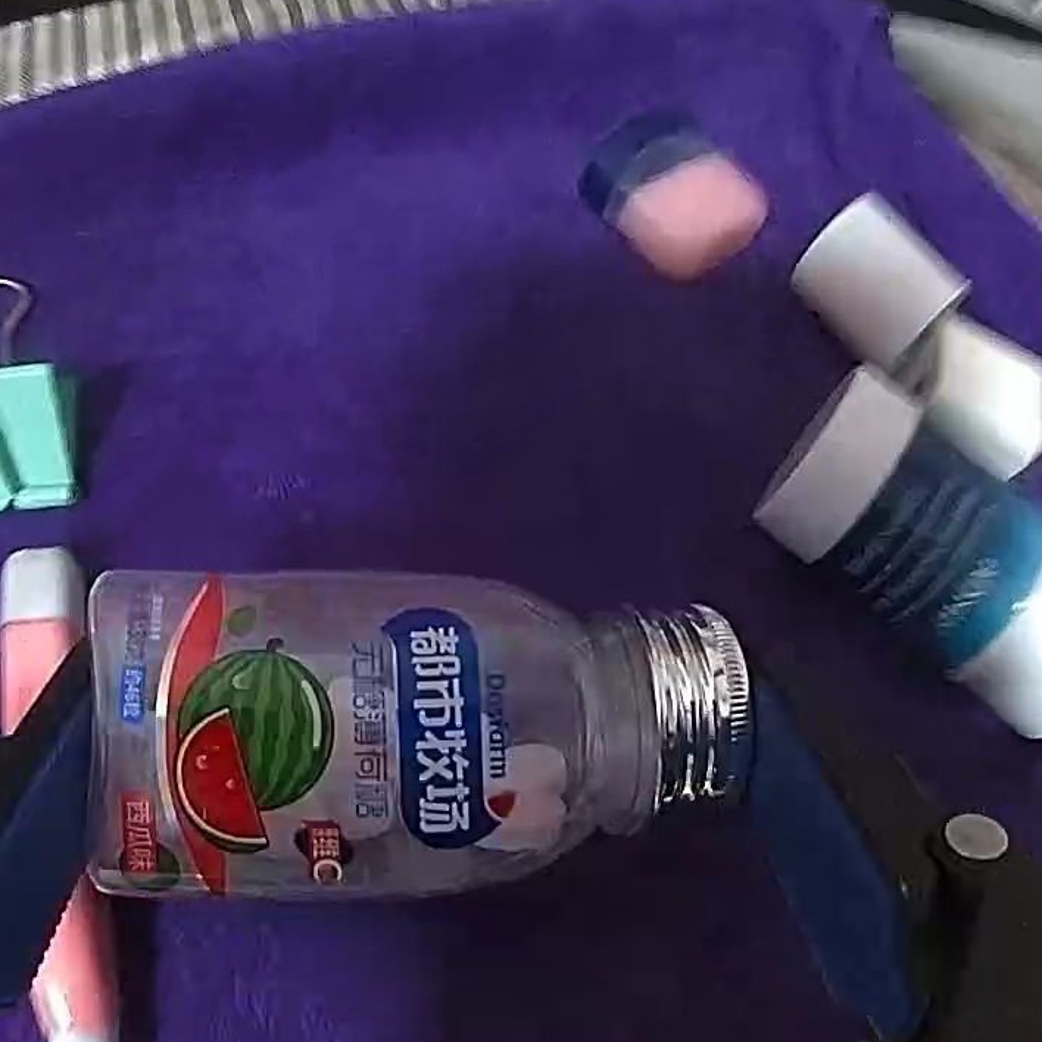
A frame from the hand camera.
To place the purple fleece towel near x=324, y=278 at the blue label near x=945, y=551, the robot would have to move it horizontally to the right in the image.
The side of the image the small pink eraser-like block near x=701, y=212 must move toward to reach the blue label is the right.
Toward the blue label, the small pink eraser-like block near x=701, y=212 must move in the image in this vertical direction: down.
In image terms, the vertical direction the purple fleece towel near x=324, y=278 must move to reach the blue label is down.
